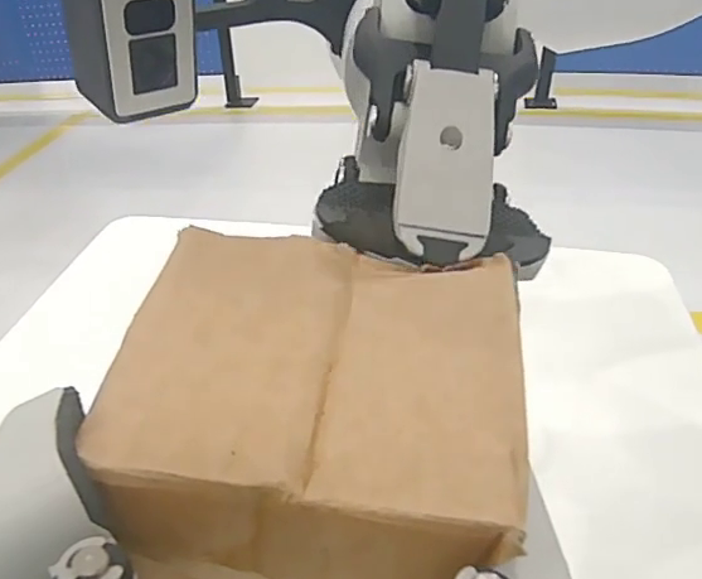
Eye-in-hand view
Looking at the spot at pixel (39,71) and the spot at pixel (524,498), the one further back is the spot at pixel (39,71).
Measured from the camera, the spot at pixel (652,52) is 3.0 metres away.
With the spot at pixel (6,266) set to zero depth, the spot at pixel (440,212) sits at -1.8 metres.
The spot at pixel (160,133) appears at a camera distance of 2.9 metres.
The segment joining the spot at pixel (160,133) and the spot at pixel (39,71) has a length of 0.9 metres.
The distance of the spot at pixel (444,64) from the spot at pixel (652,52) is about 3.2 metres.
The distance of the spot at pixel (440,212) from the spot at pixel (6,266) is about 2.1 metres.
